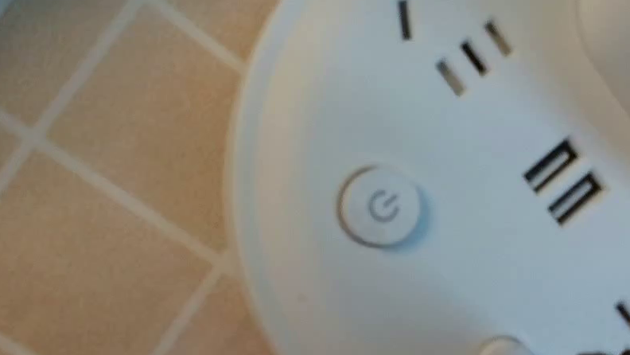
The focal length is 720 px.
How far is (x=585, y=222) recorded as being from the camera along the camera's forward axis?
144 mm

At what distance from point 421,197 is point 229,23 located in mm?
59

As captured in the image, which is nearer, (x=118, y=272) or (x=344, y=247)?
(x=344, y=247)

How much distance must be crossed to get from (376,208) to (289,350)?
3.2 centimetres

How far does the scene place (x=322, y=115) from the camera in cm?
13.5

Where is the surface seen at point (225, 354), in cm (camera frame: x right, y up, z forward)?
(-2.0, -4.0, 16.1)

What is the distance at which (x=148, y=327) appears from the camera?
158 millimetres

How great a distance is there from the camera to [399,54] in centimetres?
13.7

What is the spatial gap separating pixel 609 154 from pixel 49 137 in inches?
4.54

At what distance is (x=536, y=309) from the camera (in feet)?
0.46

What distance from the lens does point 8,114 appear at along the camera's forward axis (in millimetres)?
153

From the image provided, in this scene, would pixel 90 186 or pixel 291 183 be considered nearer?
pixel 291 183

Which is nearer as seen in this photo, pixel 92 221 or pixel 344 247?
pixel 344 247

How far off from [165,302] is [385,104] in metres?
0.07

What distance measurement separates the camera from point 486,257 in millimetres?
140

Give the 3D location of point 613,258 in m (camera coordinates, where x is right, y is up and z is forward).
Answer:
(0.061, -0.017, 0.145)

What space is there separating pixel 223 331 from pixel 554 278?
73mm

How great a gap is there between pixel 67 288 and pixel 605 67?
11.9cm

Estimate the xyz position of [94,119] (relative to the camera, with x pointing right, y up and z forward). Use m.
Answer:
(-0.046, 0.012, 0.156)

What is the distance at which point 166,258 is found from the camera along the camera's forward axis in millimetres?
158

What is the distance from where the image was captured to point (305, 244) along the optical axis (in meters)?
0.13
